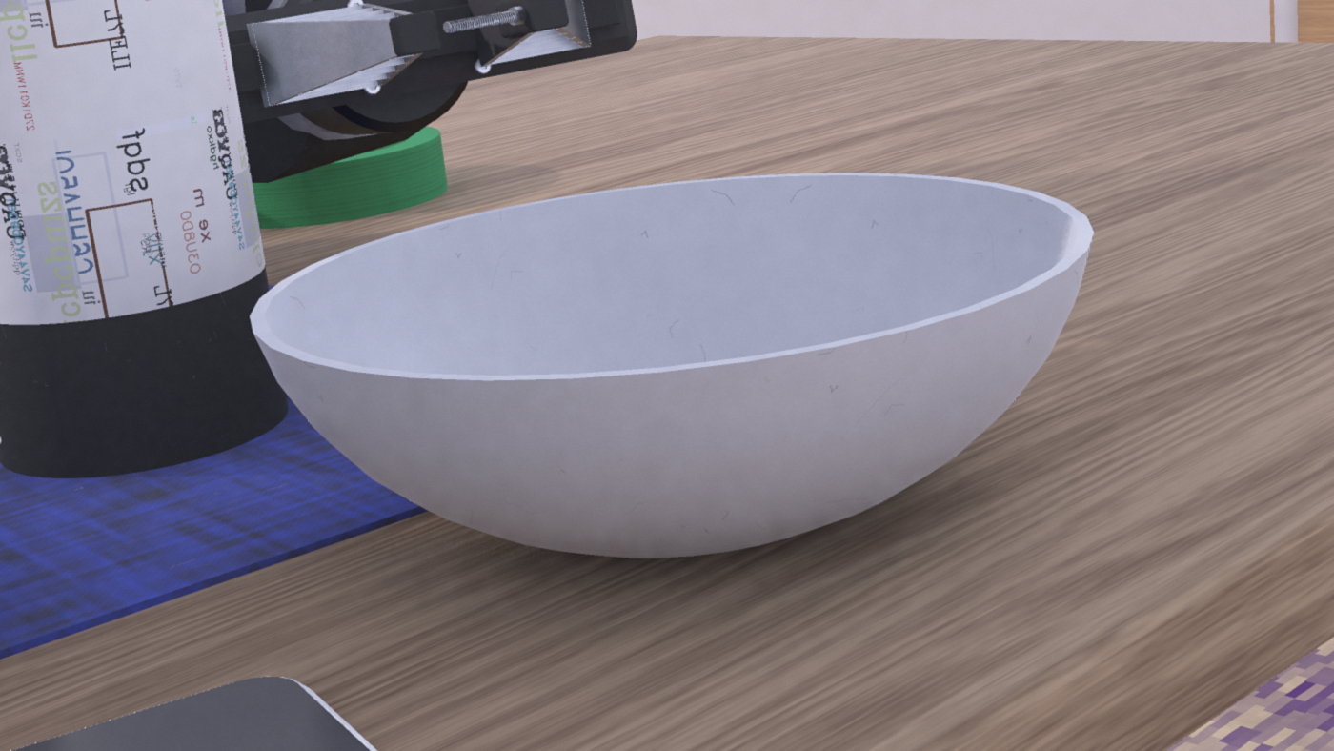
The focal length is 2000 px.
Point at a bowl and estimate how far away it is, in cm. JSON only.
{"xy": [674, 307], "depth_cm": 50.1}
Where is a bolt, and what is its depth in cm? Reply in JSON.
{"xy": [508, 16], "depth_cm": 52.6}
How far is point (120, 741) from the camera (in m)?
0.330
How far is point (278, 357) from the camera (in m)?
0.385
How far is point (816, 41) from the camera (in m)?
1.218
